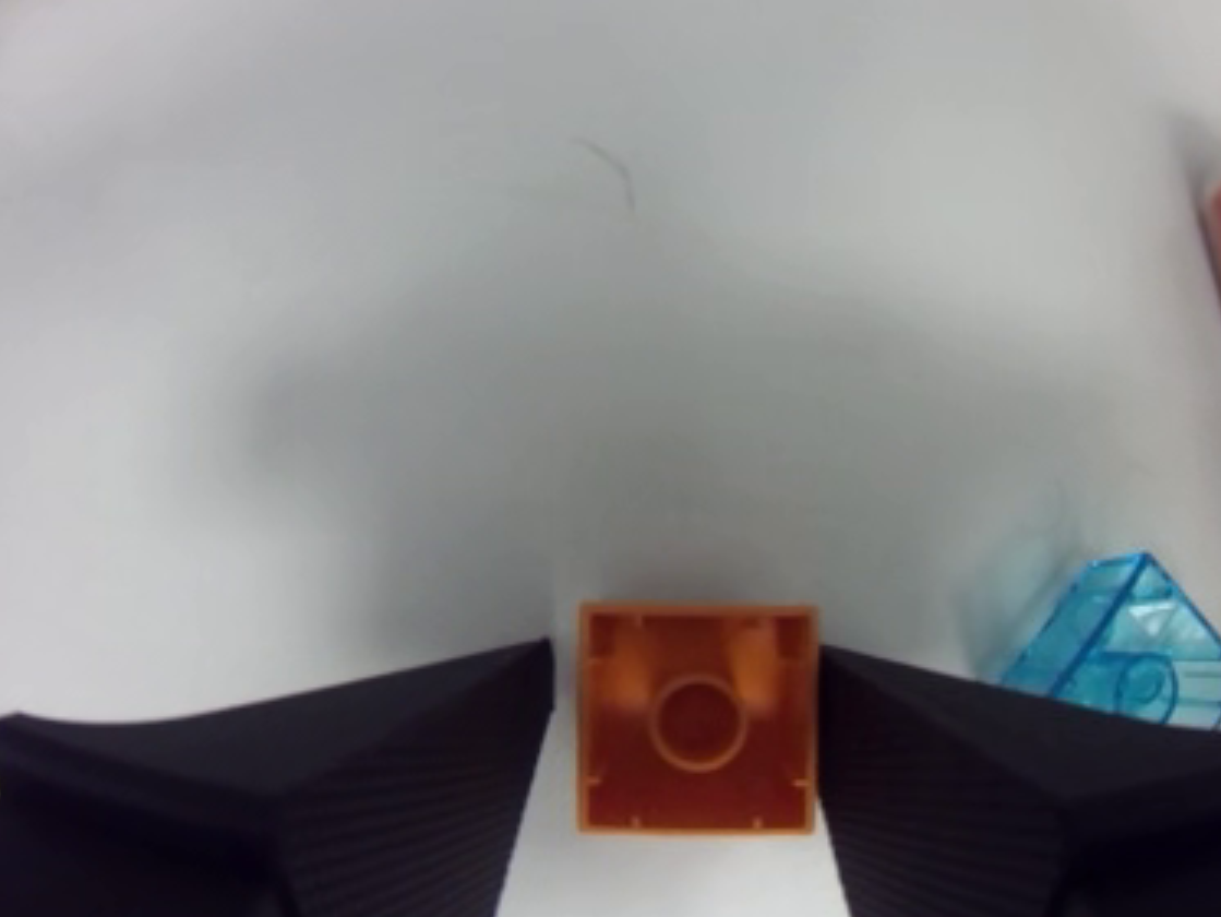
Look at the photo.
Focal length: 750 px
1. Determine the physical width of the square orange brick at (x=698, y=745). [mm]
38 millimeters
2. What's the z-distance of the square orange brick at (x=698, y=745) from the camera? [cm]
11.0 centimeters
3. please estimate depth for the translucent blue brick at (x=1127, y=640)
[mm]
98 millimeters
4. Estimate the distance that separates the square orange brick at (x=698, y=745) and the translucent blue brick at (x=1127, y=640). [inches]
2.7 inches
